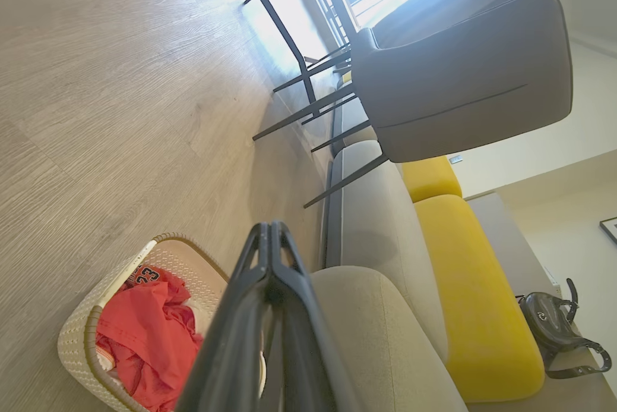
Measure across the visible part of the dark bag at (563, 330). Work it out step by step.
Physical size ≈ 42.0 cm
Opposite edges: (549, 294), (582, 375)
Size in pixels = √((582 - 549)² + (375 - 294)²) = 87 px
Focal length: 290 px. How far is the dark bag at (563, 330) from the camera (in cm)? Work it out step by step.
Depth = focal length · physical size / size in pixels = 290 · 42.0 / 87 = 140.0 cm
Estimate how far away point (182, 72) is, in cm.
90.1
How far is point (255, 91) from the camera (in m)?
1.300
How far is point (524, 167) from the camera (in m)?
2.351
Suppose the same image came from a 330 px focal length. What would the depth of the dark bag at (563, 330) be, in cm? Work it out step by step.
Depth = focal length · physical size / size in pixels = 330 · 42.0 / 87 = 159.3 cm
